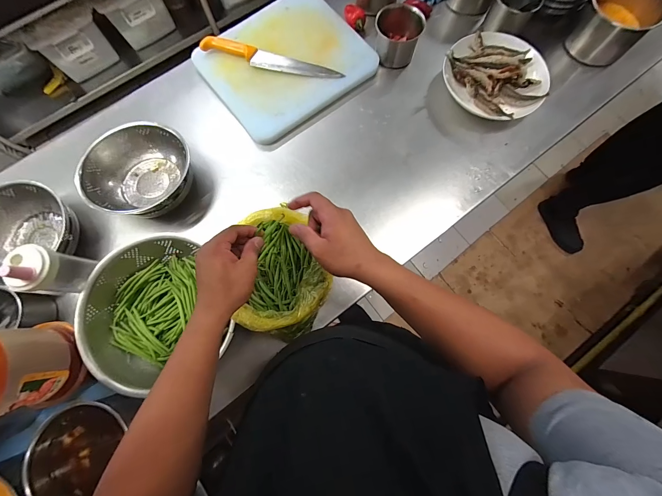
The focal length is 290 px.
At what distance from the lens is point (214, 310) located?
378 millimetres

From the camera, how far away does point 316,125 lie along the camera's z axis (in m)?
0.745

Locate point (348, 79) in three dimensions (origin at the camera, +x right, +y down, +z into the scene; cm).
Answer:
(4.5, -42.5, 74.3)

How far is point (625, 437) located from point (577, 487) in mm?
85

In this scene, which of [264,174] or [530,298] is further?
[530,298]

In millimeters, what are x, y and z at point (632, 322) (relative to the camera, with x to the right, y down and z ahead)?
(1264, 312, 1235)

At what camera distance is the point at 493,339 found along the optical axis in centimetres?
37.4

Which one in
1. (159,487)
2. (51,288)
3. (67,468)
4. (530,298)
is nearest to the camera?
(159,487)

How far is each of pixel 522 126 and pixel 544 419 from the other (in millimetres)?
696

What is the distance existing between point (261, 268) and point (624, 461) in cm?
52.3

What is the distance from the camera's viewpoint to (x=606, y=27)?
723mm

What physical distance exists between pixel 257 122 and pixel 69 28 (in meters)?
1.448

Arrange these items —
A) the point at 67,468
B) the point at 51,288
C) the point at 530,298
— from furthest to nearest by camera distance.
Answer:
the point at 530,298
the point at 51,288
the point at 67,468

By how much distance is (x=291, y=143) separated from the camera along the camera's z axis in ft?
2.423

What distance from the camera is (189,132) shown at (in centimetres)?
75.0

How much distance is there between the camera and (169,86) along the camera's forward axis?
0.772m

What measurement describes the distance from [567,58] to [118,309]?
51.00 inches

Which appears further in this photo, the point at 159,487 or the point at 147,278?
the point at 147,278

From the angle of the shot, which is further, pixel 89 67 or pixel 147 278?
pixel 89 67

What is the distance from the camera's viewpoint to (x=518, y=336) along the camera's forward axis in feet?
1.220

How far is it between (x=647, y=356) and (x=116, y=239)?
1.740 metres

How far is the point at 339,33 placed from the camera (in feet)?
2.526

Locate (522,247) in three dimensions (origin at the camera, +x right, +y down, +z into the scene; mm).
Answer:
(982, -1, 1508)
